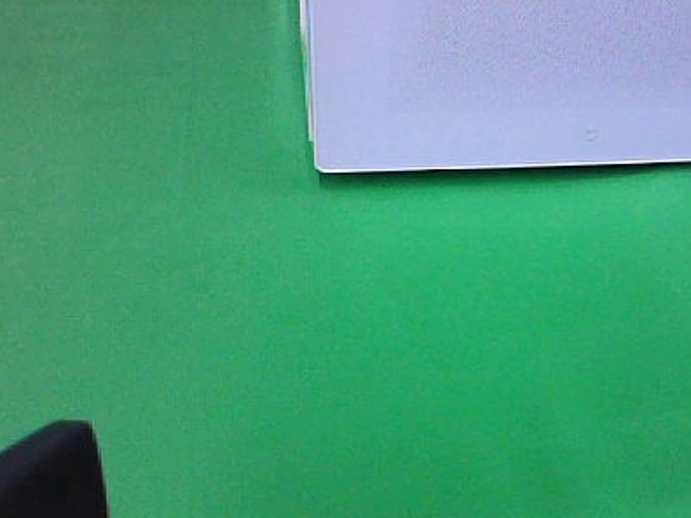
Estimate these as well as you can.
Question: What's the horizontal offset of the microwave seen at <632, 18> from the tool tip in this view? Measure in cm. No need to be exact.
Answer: It's 11 centimeters to the right.

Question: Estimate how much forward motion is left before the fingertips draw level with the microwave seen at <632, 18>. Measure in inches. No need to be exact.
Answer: Approximately 16 inches.

